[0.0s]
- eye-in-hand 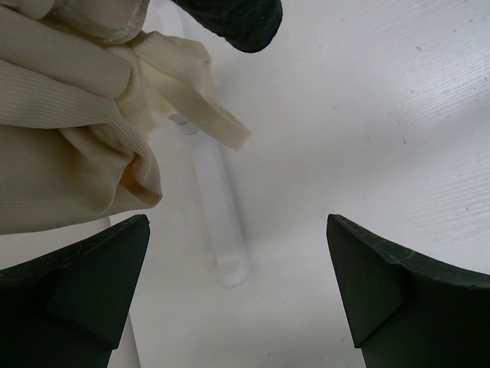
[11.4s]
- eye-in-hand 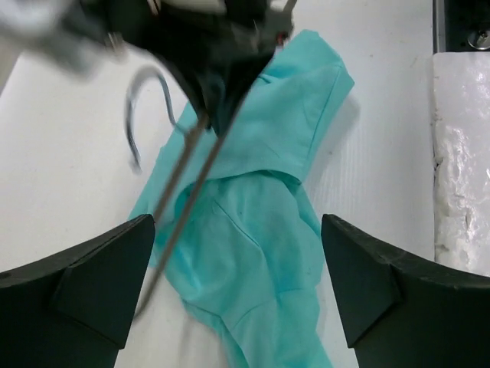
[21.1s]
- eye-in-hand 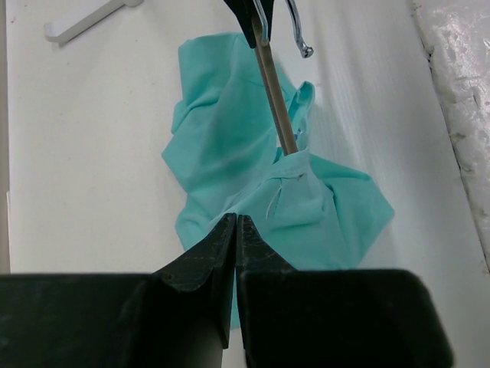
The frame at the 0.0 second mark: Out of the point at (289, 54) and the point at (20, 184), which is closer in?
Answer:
The point at (20, 184) is closer to the camera.
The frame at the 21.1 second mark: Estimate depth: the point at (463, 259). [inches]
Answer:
The camera is 11.3 inches from the point at (463, 259).
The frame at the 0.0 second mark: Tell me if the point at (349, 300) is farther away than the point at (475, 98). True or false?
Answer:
false
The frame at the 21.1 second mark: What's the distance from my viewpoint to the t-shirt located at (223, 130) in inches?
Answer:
About 13.6 inches.
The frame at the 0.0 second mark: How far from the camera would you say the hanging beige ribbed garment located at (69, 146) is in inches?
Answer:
About 4.0 inches.
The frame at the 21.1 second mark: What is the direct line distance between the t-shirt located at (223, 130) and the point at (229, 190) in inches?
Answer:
Around 2.7 inches, point to point.
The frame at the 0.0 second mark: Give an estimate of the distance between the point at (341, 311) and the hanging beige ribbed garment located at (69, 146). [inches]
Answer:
Looks like 10.6 inches.
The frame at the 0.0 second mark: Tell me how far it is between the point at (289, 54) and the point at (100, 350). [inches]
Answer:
12.2 inches
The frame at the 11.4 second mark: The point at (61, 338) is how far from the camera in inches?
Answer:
Roughly 3.0 inches.
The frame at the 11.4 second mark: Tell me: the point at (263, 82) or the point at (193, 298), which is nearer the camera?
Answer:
The closer one is the point at (193, 298).
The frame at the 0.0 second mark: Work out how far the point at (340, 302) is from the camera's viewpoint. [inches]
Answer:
It's about 11.1 inches away.
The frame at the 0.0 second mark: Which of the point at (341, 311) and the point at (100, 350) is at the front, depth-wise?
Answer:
Looks like the point at (100, 350).
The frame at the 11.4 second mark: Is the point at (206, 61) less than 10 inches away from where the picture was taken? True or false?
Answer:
true
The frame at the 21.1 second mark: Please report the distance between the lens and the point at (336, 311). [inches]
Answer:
About 1.2 inches.
